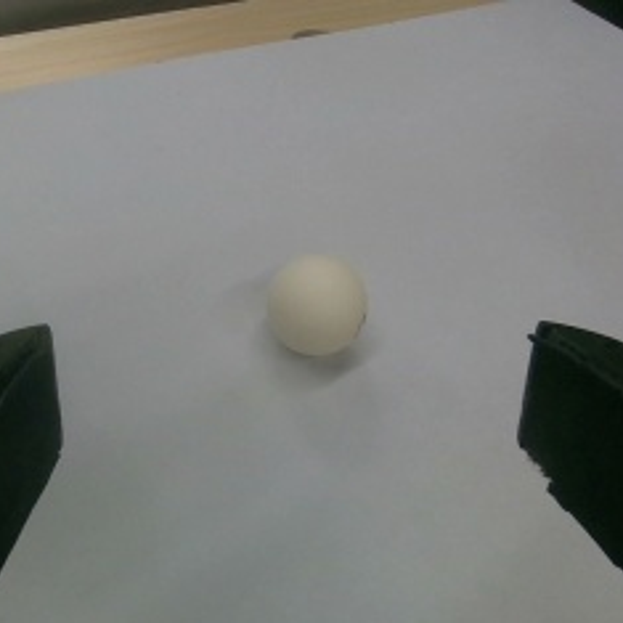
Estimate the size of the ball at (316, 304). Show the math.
Physical size: about 3.8 cm
Edge pixels: (316, 255), (316, 356)
Size in the image = 356 - 255 = 101 px
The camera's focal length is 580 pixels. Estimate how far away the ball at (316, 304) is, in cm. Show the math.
Distance = focal length * physical size / size in the image = 580 * 3.8 / 101 = 21.8 cm
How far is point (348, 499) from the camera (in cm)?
20.3
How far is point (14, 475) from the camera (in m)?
0.08
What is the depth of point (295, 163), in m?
0.32
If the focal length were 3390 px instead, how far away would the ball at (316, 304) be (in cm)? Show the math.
Distance = focal length * physical size / size in the image = 3390 * 3.8 / 101 = 127.5 cm
